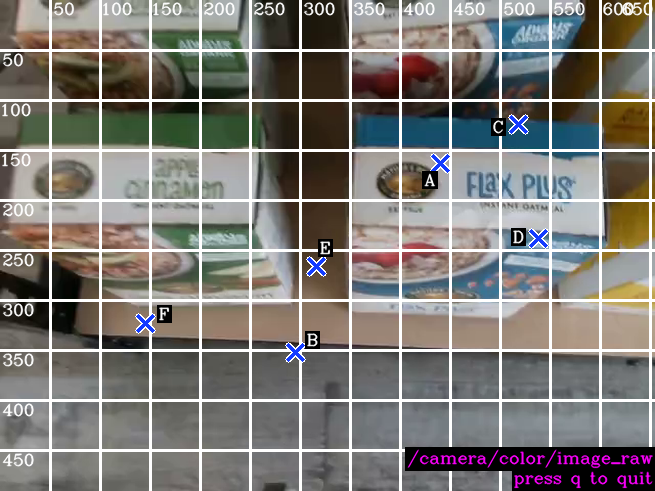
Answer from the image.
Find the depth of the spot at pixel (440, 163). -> 12.0 inches.
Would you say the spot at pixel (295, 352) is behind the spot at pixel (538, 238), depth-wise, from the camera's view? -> Yes.
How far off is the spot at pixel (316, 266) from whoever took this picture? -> 19.8 inches.
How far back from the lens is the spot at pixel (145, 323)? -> 19.6 inches.
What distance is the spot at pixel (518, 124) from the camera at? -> 12.3 inches.
